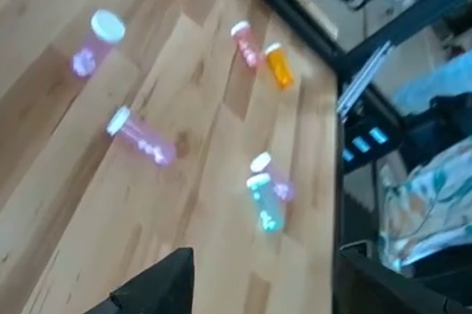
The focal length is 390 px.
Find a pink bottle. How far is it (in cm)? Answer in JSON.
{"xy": [125, 126], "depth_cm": 34.7}
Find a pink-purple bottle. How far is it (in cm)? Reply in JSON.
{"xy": [262, 166], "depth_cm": 46.1}
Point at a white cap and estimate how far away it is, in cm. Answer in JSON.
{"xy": [107, 25], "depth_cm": 39.0}
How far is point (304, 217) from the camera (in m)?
0.502
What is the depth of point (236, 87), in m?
0.506
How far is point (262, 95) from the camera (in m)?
0.542
